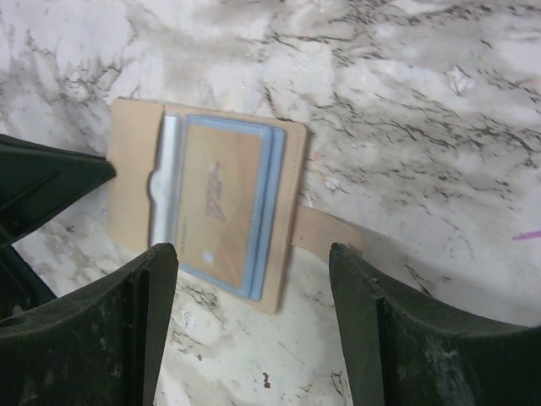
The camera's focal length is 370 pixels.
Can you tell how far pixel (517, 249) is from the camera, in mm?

141 millimetres.

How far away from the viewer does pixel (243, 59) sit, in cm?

20.2 centimetres.

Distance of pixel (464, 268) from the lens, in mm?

151 millimetres.

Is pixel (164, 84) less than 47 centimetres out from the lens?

Yes.

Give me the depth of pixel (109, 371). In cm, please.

8.5 centimetres.

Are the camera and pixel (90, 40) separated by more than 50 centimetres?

No.

